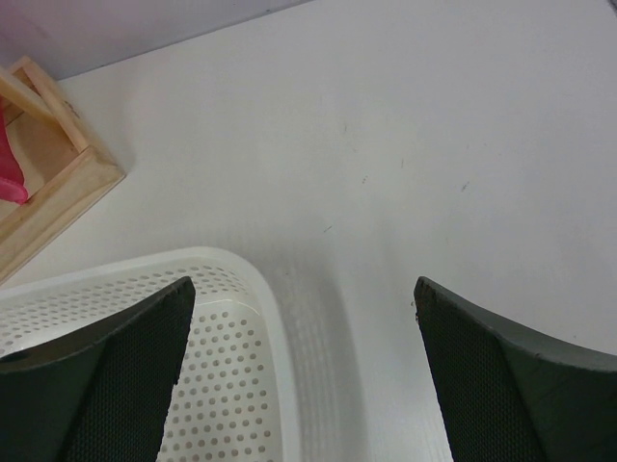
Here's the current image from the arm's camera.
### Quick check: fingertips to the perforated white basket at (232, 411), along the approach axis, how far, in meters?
0.012 m

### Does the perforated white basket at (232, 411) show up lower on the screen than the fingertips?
yes

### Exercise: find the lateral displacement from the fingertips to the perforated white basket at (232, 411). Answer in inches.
left by 2.4 in

